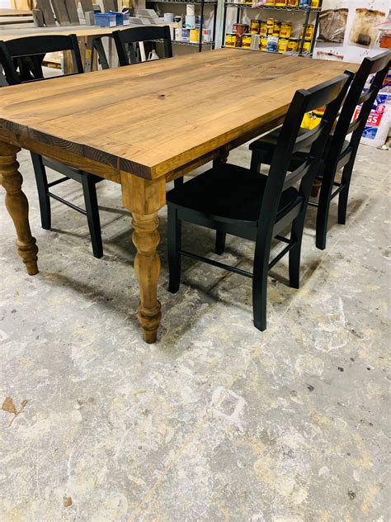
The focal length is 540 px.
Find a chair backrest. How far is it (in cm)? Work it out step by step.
Position in the image: (296, 142)
Opposite edges: (263, 238), (342, 74)
Apparent size = √((342 - 263)² + (238 - 74)²) = 182 px
Physical size ≈ 64.7 cm
Distance from the camera = focal length · physical size / apparent size = 540 · 64.7 / 182 = 192.0 cm
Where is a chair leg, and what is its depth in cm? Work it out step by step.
Position in the image: (260, 284)
Opposite edges: (259, 329), (262, 241)
Apparent size = √((262 - 259)² + (329 - 241)²) = 88 px
Physical size ≈ 34.7 cm
Distance from the camera = focal length · physical size / apparent size = 540 · 34.7 / 88 = 212.9 cm
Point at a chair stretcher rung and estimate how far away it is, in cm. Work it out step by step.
Position in the image: (215, 263)
Opposite edges: (179, 251), (252, 276)
Apparent size = √((252 - 179)² + (276 - 251)²) = 77 px
Physical size ≈ 30.8 cm
Distance from the camera = focal length · physical size / apparent size = 540 · 30.8 / 77 = 216.0 cm
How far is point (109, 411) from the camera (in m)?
1.90
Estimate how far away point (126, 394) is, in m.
1.96
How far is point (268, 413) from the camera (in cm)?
191.8
